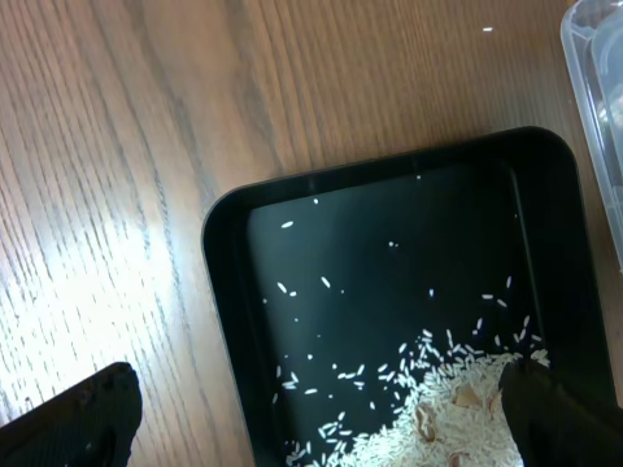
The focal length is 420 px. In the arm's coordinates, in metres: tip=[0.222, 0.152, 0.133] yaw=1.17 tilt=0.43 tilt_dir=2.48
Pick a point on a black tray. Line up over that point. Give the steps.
Black tray: at (225, 260)
Spot straight below the gripper: (287, 284)
Gap right in the image ~ -0.032 m
Gap up in the image ~ 0.015 m
Image right, in the arm's axes = (cos(yaw), sin(yaw)) = (cos(1.17), sin(1.17)) = (0.390, 0.921)
Image up, in the arm's axes = (-sin(yaw), cos(yaw)) = (-0.921, 0.390)
Move = gap right * image right + gap up * image up = -0.032 * (0.390, 0.921) + 0.015 * (-0.921, 0.390) = (-0.026, -0.024) m
New position = tip + move = (0.222, 0.152) + (-0.026, -0.024) = (0.196, 0.128) m
Length of the move = sqrt((-0.026)**2 + (-0.024)**2) = 0.035 m
Already lined up (within 0.02 m)? 0.035 >= 0.02, so no
